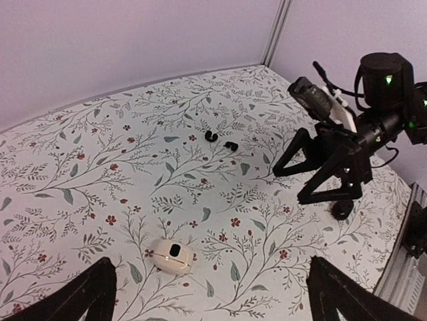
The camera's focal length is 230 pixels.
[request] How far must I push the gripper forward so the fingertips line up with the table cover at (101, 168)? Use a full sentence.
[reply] To be level with the table cover at (101, 168), the gripper must still advance 27.0 cm.
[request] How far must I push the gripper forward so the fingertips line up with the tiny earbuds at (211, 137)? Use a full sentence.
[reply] To be level with the tiny earbuds at (211, 137), the gripper must still advance 38.5 cm.
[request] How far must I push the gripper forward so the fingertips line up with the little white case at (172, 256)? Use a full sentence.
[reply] To be level with the little white case at (172, 256), the gripper must still advance 13.5 cm.
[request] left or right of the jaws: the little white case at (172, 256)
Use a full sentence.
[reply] With the gripper as reference, the little white case at (172, 256) sits to the left.
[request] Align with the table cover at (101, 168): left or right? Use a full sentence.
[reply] To center on the table cover at (101, 168), the arm must translate left.
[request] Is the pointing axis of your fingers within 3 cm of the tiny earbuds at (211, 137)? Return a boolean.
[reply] False
